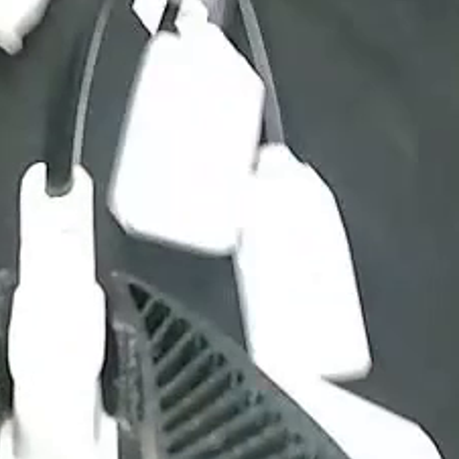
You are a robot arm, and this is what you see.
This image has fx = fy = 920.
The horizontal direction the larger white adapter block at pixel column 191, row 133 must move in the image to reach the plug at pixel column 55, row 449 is left.
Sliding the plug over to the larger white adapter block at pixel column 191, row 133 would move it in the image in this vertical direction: up.
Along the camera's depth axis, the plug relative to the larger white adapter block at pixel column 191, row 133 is closer.
